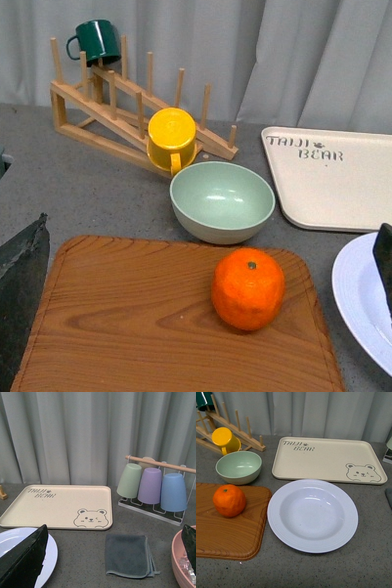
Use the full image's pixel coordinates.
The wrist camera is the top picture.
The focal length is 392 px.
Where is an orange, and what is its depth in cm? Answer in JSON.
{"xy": [248, 287], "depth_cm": 36.4}
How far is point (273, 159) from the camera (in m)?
0.689
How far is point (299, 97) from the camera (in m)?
0.778
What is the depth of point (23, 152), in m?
0.669
